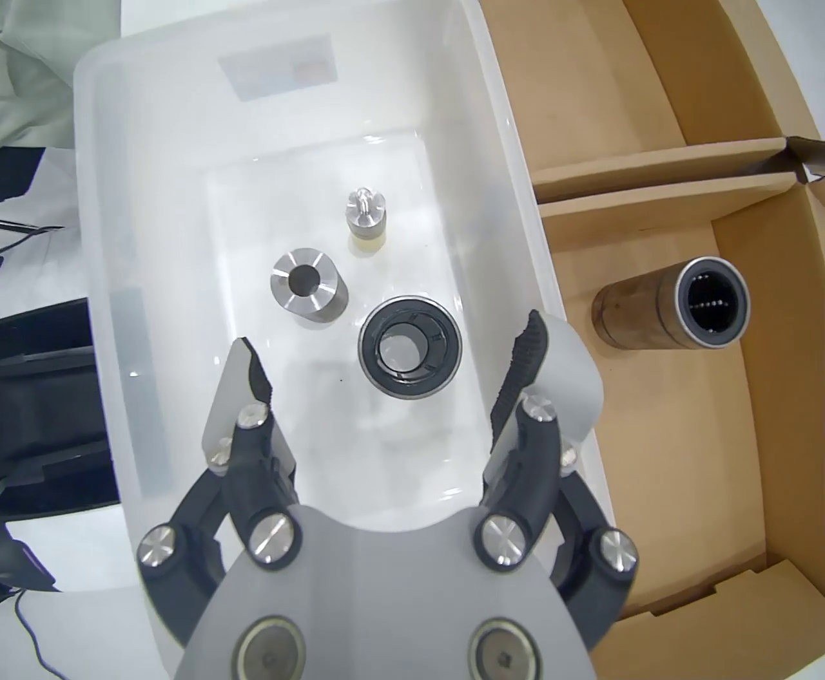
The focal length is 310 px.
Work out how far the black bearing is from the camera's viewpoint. 14.9 cm
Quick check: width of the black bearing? 5.0 cm
